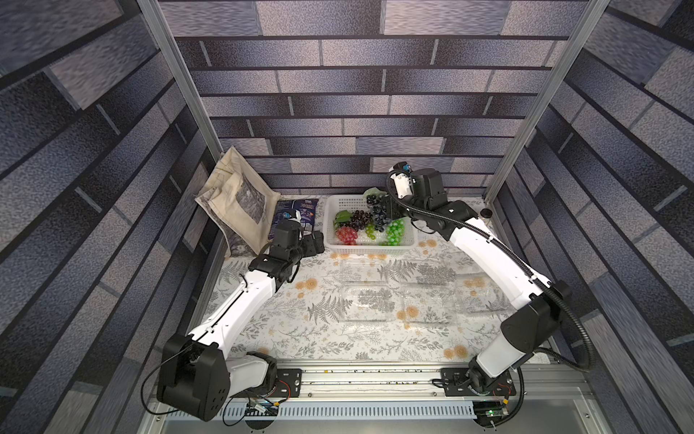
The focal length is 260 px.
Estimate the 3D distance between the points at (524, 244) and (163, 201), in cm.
126.5
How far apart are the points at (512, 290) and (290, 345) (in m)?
0.654
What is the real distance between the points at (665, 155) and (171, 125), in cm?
125.8
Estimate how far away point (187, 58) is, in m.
0.819
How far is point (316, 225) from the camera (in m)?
1.123
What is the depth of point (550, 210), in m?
0.889
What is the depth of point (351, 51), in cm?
81.8
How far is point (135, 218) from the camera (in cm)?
67.2
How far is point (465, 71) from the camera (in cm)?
86.4
